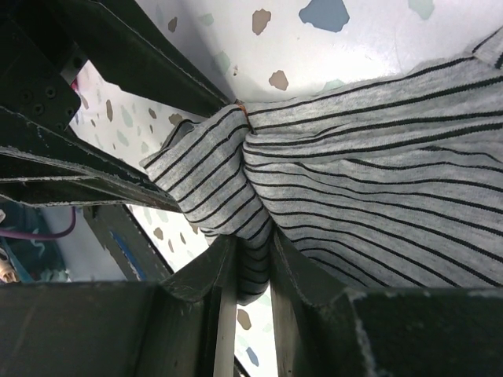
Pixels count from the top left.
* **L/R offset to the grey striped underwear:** Right 3.8 cm
